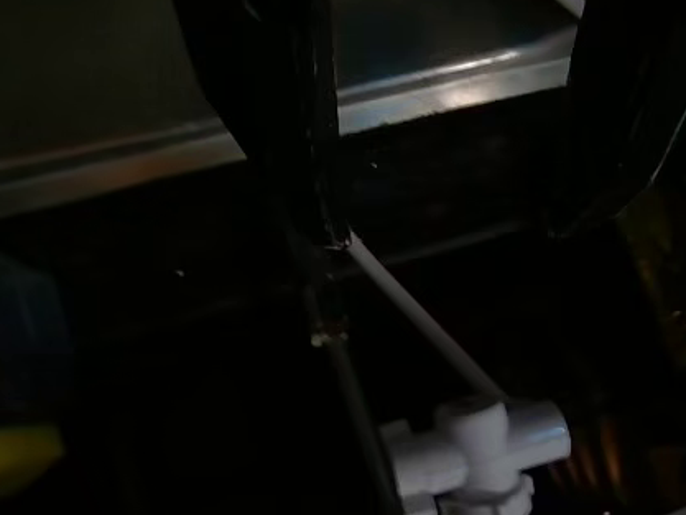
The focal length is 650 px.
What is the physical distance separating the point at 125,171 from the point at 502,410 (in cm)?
28.1

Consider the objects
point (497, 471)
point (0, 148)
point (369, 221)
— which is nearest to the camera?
point (497, 471)

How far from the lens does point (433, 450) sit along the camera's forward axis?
0.277 metres

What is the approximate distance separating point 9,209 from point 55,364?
0.341 feet

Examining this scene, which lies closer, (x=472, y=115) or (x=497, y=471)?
(x=497, y=471)

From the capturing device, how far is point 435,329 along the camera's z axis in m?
0.386

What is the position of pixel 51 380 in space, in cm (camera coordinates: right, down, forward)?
(-19.0, 8.1, 43.5)

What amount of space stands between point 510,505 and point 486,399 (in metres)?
0.048

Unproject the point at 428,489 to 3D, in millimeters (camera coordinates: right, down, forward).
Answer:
(37, 101, 276)

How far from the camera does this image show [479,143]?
0.512m

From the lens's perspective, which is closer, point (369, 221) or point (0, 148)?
point (0, 148)

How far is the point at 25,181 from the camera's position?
417mm

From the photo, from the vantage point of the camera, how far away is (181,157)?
434mm

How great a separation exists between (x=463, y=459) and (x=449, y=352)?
103 mm

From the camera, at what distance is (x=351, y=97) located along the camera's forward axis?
44.8 centimetres

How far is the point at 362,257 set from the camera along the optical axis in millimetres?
422

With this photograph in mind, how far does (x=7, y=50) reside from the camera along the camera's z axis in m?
0.428

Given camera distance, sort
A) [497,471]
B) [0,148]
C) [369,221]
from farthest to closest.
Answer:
[369,221] > [0,148] > [497,471]

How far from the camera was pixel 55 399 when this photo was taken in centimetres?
43.4

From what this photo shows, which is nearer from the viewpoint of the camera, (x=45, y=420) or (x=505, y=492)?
(x=505, y=492)

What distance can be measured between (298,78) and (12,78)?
0.411 meters

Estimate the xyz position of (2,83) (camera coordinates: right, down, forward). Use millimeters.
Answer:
(-205, -104, 421)

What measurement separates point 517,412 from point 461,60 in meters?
0.261
